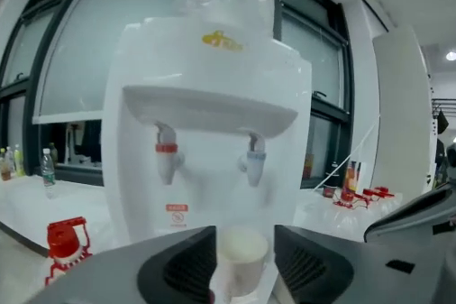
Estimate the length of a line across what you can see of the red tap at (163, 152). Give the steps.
Actual size ≈ 2.3 cm
Endpoints: (156, 154), (178, 151)
Size in the image = √((178 − 156)² + (154 − 151)²) = 22 px
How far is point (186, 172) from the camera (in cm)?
18.6
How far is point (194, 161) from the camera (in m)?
0.19
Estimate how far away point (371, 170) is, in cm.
85.4
